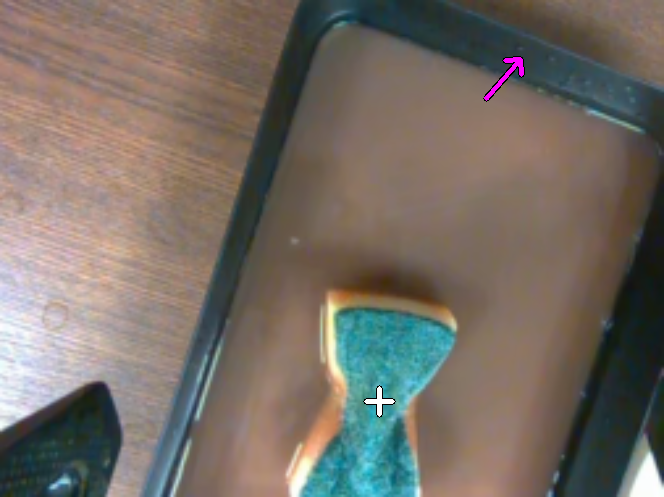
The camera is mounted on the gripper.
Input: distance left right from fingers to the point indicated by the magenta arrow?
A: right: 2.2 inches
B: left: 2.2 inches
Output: A
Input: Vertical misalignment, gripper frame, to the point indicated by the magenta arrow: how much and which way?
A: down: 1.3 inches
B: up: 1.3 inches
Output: B
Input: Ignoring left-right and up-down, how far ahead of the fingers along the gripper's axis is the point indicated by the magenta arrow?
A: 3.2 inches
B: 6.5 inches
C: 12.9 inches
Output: B
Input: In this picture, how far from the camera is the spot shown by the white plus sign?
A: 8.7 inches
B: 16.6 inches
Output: A
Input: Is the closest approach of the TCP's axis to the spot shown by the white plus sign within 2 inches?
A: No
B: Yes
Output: A
